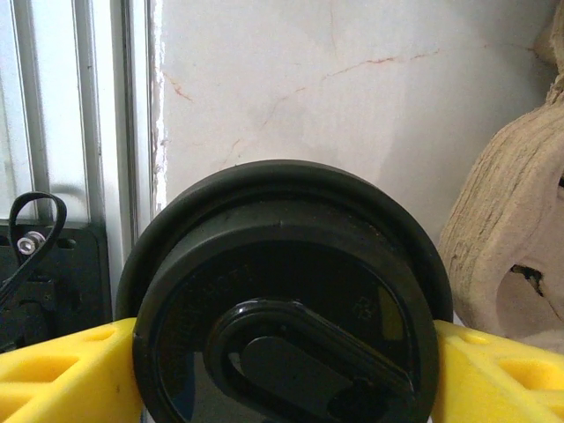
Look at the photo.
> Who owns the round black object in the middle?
The photo can't tell us who owns it.
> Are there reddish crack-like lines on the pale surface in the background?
Yes, thin reddish lines run across the pale surface.
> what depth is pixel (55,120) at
Roughly 17.9cm from the viewpoint.
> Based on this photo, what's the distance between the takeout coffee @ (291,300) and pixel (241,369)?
Around 2.0cm.
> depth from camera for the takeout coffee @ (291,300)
Somewhere near 7.6cm.
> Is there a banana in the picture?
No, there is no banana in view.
